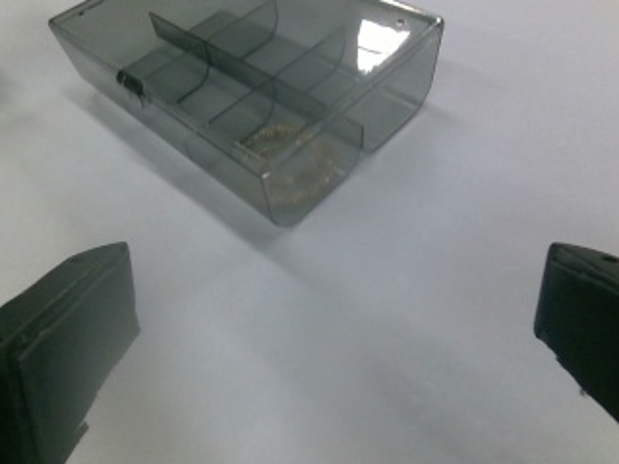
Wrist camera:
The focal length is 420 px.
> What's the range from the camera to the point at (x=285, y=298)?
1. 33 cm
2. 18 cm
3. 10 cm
2. 18 cm
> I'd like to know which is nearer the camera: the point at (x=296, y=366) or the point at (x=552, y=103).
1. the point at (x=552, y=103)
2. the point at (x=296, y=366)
2. the point at (x=296, y=366)
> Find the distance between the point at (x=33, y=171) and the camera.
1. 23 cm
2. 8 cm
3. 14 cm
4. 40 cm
1. 23 cm
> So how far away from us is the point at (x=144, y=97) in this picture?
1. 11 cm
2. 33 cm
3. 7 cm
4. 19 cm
4. 19 cm
